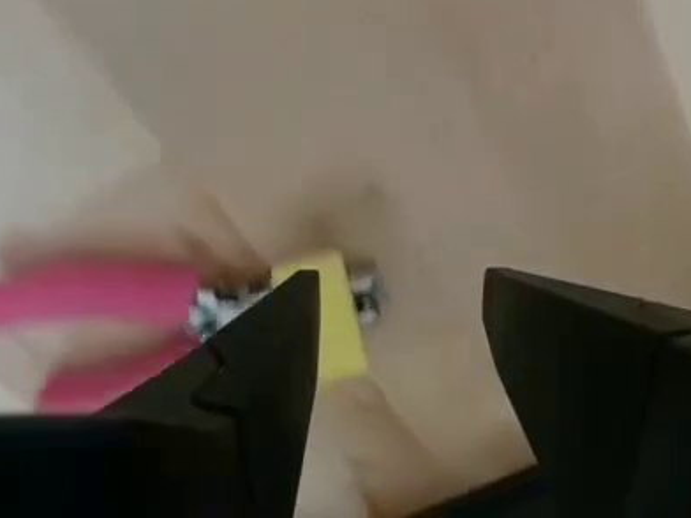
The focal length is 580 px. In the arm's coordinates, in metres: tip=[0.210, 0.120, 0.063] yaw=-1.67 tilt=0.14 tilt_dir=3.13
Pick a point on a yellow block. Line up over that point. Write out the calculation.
Yellow block: at (344, 365)
Spot straight below the gripper: (387, 142)
Gap right in the image ≈ -0.014 m
Gap up in the image ≈ -0.065 m
Image right, in the arm's axes = (cos(yaw), sin(yaw)) = (cos(-1.67), sin(-1.67)) = (-0.099, -0.995)
Image up, in the arm's axes = (-sin(yaw), cos(yaw)) = (0.995, -0.099)
Move = gap right * image right + gap up * image up = -0.014 * (-0.099, -0.995) + (-0.065) * (0.995, -0.099) = (-0.063, 0.020) m
Target = tip + move = (0.210, 0.120) + (-0.063, 0.020) = (0.147, 0.140) m
Length of the move = sqrt((-0.063)^2 + 0.020^2) = 0.066 m
Lined up to begin with (within 0.02 m)? 0.066 >= 0.02, so no
